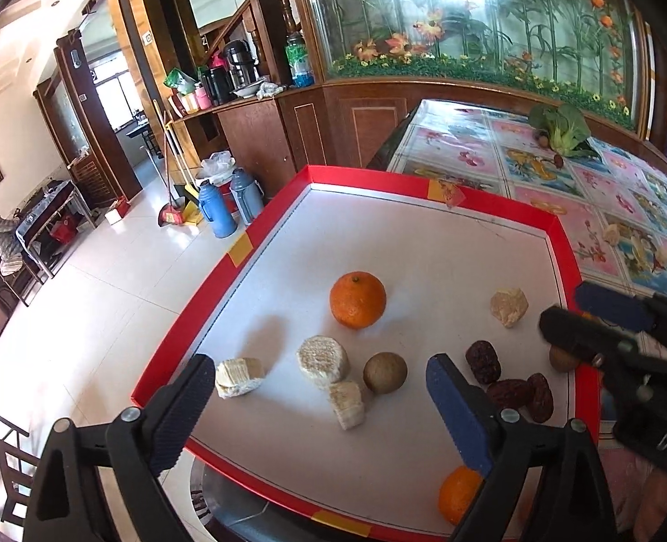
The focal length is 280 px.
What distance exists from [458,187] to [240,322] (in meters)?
0.21

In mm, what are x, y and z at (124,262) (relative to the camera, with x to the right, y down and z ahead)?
(-1587, -84, 1688)

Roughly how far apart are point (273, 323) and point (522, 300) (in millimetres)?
165

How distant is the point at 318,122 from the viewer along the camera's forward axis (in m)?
1.33

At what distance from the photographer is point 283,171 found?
1.49 m

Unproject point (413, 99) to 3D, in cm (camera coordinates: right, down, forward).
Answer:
(38.9, -81.1, 110.1)

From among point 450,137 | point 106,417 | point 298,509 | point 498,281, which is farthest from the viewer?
point 106,417

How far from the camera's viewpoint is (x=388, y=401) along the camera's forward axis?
0.451ft

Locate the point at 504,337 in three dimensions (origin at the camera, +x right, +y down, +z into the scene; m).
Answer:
(0.114, 0.042, 0.155)

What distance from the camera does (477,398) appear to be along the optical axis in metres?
0.07

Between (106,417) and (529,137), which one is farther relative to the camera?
(106,417)

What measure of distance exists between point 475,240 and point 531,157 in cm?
28.8

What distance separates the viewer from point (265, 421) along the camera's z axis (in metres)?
0.14

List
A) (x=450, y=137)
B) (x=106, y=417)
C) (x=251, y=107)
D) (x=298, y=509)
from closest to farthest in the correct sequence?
1. (x=298, y=509)
2. (x=450, y=137)
3. (x=106, y=417)
4. (x=251, y=107)

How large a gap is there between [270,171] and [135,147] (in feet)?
10.93

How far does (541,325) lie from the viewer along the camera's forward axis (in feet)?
0.34

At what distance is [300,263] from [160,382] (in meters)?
0.14

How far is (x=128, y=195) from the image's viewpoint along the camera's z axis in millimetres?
2592

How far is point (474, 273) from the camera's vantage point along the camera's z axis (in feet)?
0.64

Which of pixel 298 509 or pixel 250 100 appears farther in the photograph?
pixel 250 100

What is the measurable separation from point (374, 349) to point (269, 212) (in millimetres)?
144

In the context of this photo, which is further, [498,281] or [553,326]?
[498,281]

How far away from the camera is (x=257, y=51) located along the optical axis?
1214 millimetres
